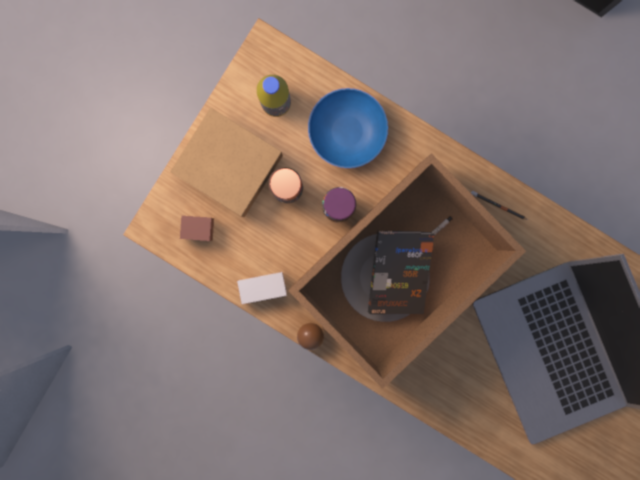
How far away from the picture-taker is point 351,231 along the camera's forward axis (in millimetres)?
1575

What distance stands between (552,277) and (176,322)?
1337 mm

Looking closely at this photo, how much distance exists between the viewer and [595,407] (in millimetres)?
1731

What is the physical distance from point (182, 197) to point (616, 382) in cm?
99.3

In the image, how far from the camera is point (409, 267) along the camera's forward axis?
1.680 m

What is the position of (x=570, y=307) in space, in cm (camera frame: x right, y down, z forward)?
(52.6, 14.2, 173.1)

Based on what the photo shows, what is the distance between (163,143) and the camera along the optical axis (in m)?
2.658

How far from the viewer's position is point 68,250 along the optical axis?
2.655 m

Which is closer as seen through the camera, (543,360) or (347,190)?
(347,190)

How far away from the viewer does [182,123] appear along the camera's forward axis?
8.722 feet

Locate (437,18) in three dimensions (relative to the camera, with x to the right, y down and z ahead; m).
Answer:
(0.379, -0.715, 2.661)

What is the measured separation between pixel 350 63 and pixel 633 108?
3.033 feet

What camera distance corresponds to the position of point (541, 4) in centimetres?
266.2

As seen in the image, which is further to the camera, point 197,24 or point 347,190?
point 197,24

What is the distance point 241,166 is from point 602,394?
0.890 m

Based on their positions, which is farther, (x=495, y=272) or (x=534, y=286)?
(x=534, y=286)

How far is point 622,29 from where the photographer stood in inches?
104.78
